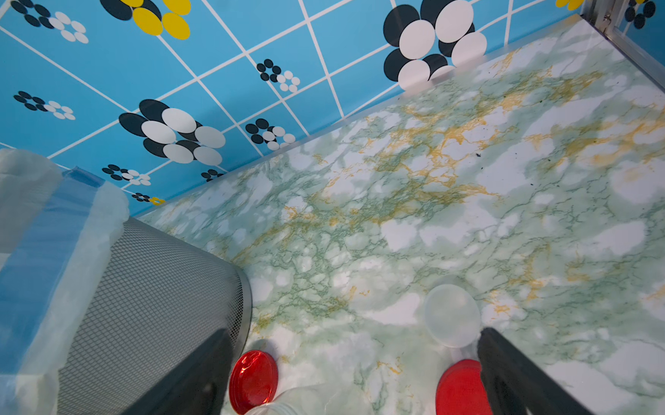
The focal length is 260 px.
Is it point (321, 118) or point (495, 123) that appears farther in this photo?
point (321, 118)

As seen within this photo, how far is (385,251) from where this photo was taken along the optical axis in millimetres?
324

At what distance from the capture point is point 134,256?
0.270 m

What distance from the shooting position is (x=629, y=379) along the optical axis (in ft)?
0.617

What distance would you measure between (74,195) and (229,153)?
361 millimetres

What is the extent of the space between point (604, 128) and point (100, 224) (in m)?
0.505

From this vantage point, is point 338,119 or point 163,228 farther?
point 163,228

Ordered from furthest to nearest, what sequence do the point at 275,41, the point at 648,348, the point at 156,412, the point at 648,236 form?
1. the point at 275,41
2. the point at 648,236
3. the point at 648,348
4. the point at 156,412

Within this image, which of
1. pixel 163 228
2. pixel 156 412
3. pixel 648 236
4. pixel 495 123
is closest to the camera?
pixel 156 412

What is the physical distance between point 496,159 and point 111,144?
2.314 feet

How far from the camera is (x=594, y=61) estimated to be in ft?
0.983

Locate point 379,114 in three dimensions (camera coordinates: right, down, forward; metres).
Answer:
(0.083, -0.151, 0.433)

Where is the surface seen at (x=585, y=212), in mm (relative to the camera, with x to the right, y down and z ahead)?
(257, 5, 242)

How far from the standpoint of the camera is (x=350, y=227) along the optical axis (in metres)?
0.362

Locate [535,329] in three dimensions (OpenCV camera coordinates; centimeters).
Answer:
(18.7, 10.5, 22.6)

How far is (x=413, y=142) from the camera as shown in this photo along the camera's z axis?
374 mm

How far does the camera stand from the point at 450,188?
1.044 feet

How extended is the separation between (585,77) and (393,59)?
255 mm

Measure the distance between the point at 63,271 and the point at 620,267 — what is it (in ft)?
1.439

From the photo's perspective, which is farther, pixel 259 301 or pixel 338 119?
pixel 338 119

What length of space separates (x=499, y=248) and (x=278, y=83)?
401 mm

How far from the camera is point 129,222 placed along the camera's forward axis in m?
0.282

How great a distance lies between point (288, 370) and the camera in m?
0.320
